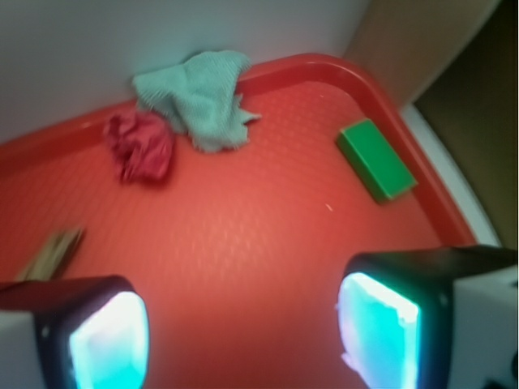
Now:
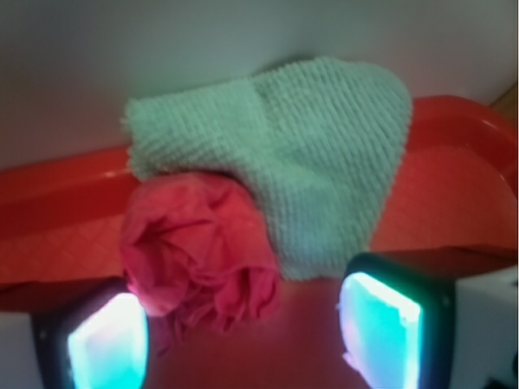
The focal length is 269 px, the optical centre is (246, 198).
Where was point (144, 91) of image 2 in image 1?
[138, 73]
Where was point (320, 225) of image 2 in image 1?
[211, 118]
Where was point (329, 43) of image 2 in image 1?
[209, 45]
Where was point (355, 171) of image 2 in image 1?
[220, 95]
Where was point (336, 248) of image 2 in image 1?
[219, 128]
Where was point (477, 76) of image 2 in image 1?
[307, 46]
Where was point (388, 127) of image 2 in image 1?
[229, 76]
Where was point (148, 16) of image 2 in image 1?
[137, 46]
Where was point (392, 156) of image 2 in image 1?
[230, 88]
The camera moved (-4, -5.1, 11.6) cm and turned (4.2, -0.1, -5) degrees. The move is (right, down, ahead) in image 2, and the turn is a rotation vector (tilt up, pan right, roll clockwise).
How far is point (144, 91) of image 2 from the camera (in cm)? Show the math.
Same point in image 1: (138, 73)
Lens distortion: small
Without the rotation = (138, 73) rotated by (-4.2, 0.1, 5) degrees = (152, 88)
Parallax in x = 152 - 144 = 8 px, too small to triangulate
Depth ≈ 7.0 cm
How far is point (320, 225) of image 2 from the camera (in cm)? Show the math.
Same point in image 1: (211, 118)
Lens distortion: small
Without the rotation = (211, 118) rotated by (-4.2, 0.1, 5) degrees = (218, 136)
Parallax in x = 218 - 320 = -102 px
Pixels from centre = 218 - 246 = -28 px
Depth = (focal length × move right - pixels from centre × move ahead) / parallax = (269 × (-4) - (-28) × 11.6) / (-102) = (-1076 - (-324.8)) / (-102) = -751.2 / (-102) = 7.4 cm
